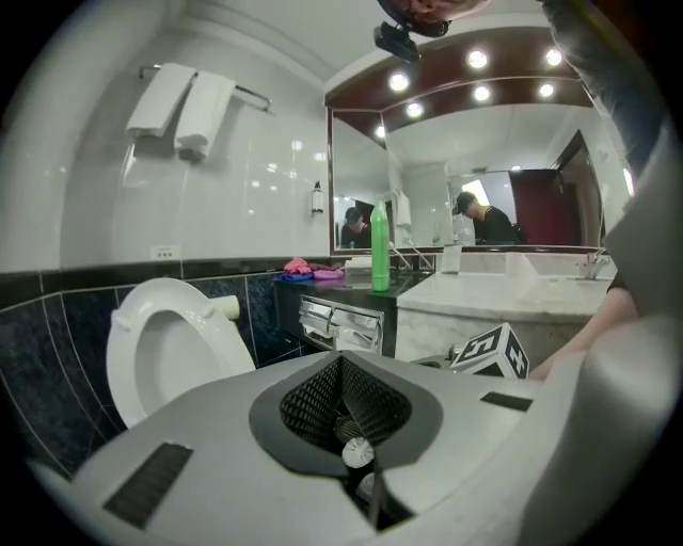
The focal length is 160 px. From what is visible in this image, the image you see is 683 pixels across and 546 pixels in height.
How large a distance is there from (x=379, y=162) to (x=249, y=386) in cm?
134.4

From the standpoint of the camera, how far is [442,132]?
0.906m

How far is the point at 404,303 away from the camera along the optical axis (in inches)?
12.04

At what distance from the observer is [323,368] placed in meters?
0.085

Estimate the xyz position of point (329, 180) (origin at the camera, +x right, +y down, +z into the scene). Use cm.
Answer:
(-4.6, -52.5, 89.0)

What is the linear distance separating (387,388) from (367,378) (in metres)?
0.016

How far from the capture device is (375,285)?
1.256 feet

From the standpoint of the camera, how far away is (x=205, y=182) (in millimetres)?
434

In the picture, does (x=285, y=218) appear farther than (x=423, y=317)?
Yes

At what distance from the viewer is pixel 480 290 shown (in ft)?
1.049

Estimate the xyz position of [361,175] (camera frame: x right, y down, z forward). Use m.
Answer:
(0.159, -0.613, 0.966)

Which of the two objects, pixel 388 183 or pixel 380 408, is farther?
pixel 388 183

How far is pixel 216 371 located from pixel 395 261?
88.0 cm

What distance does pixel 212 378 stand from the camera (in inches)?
11.02

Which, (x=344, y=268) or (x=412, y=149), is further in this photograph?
(x=412, y=149)

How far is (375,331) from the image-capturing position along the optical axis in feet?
1.201

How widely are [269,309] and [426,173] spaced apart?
4.568 feet
